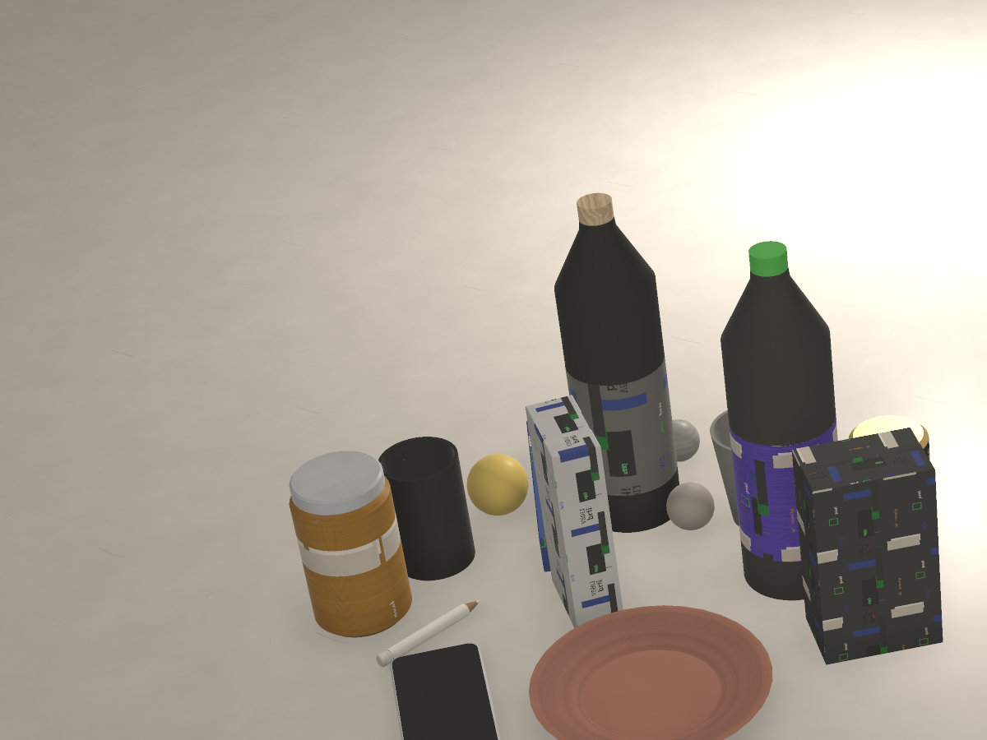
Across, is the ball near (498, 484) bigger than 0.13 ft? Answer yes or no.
yes
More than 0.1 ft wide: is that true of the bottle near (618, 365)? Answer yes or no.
yes
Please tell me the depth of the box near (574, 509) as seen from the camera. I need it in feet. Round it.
6 ft
